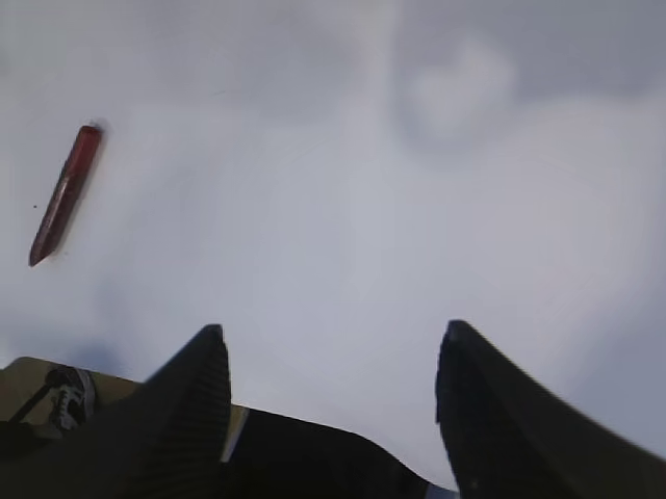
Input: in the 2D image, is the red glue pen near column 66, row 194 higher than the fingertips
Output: Yes
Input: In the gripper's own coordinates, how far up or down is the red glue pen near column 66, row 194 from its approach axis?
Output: 49 mm down
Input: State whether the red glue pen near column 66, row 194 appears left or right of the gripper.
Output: Left
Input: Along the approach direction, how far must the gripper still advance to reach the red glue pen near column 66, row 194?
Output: Around 231 mm
